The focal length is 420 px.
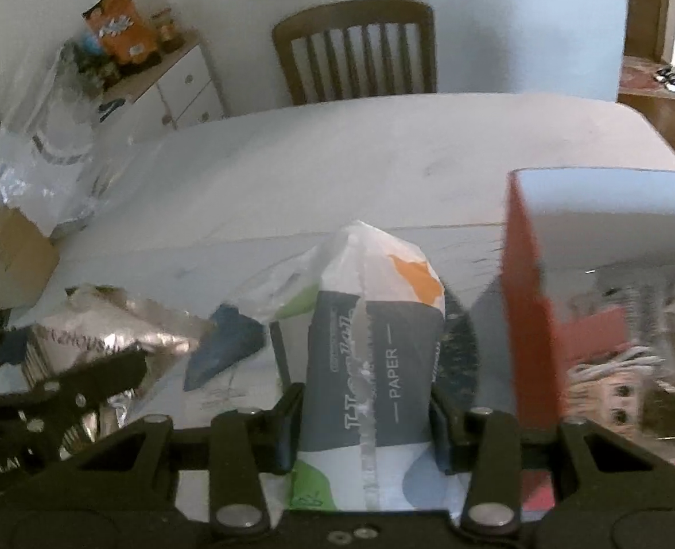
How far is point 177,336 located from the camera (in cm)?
18.7

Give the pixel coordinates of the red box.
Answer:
(524, 302)

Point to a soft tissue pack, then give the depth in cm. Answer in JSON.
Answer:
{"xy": [376, 359], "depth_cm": 11.0}

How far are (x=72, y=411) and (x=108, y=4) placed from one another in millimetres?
1193

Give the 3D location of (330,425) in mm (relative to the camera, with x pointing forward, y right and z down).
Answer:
(107, -2, 39)

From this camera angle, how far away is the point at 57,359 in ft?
0.513

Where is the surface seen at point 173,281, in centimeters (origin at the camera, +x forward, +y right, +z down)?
(44.0, -17.8, 0.6)

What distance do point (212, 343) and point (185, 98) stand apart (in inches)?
38.30

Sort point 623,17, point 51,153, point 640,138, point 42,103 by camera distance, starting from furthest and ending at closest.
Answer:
point 623,17, point 51,153, point 42,103, point 640,138

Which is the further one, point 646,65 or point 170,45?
point 646,65

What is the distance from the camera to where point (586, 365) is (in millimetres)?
267

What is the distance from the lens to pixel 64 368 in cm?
15.4

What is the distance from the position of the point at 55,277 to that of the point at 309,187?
0.378 m

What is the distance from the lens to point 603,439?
0.232 feet

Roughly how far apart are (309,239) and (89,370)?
30.7 cm

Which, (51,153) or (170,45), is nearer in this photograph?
(51,153)

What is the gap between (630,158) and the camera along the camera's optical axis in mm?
425

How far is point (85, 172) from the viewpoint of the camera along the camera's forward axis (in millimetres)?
592

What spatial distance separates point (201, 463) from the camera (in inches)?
3.42
